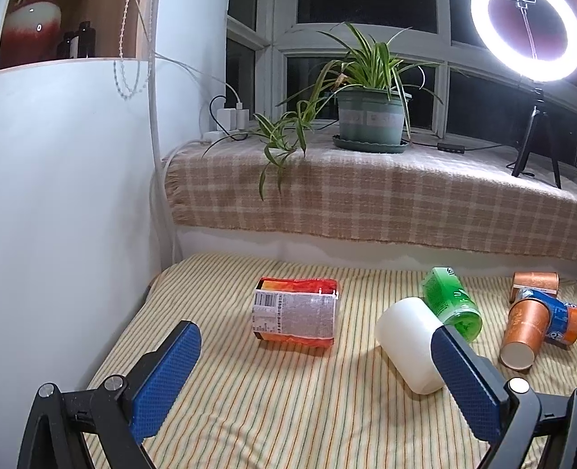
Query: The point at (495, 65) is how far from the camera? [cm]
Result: 76.3 centimeters.
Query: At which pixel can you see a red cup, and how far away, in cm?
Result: (526, 327), 23.5 centimeters
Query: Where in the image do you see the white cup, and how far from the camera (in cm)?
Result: (411, 345), 24.6 centimeters
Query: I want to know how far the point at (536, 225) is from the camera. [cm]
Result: 34.8 centimeters.
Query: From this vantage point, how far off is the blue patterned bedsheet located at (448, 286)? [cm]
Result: Not found.
